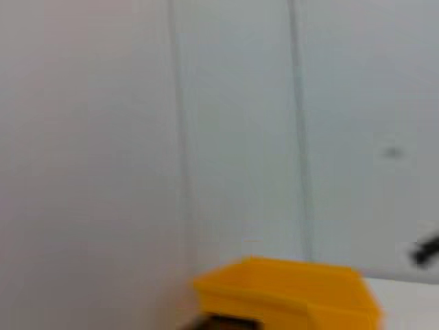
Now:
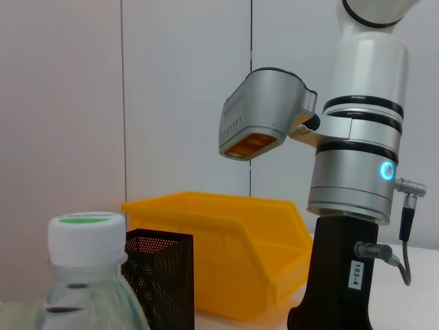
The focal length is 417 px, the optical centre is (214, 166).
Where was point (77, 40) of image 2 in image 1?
[145, 141]
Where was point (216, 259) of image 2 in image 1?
out of view
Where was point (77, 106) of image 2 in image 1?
[150, 199]
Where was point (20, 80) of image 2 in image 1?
[103, 189]
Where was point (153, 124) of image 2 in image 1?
[216, 197]
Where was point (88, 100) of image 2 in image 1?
[159, 190]
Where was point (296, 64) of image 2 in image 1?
[345, 113]
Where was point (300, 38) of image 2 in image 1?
[346, 88]
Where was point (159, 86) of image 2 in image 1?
[218, 161]
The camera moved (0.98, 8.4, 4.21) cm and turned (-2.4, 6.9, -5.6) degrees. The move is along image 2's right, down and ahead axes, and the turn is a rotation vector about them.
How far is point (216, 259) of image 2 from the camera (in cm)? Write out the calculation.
Same point in image 1: out of view, so can't triangulate
Depth ≈ 46.7 cm
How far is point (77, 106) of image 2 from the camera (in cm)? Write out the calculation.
Same point in image 1: (150, 199)
Lens distortion: small
Corrected for the turn = (150, 199) rotated by (2.4, -6.9, 5.6) degrees = (95, 173)
Parallax in y = 173 - 106 = 67 px
Pixels from centre = 173 - 166 = 7 px
Depth = (focal length × move down - pixels from centre × move ahead) / parallax = (417 × 8.4 - 7 × 4.21) / 67 = (3502.8 - 29.47) / 67 = 3473.33 / 67 = 51.8 cm
